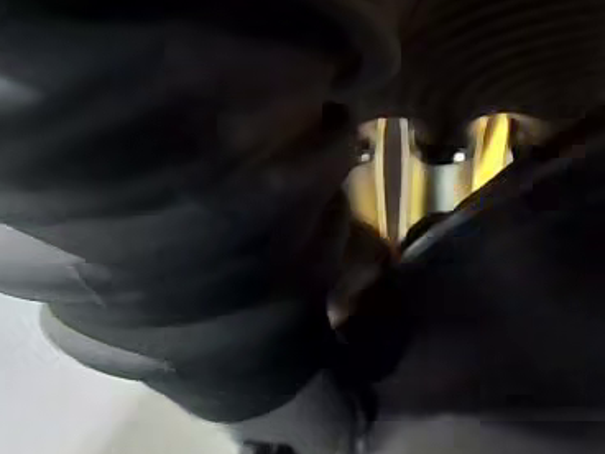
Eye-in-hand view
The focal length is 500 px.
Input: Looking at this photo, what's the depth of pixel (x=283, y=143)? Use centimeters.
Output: approx. 6.4 centimeters
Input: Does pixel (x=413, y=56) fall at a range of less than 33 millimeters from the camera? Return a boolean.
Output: false
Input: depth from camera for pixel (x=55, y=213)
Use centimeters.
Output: approx. 5.9 centimeters
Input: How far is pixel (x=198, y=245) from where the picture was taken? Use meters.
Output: approx. 0.065 meters
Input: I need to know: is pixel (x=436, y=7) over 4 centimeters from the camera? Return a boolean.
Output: true
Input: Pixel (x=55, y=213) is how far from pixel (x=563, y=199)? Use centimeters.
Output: approx. 9.2 centimeters
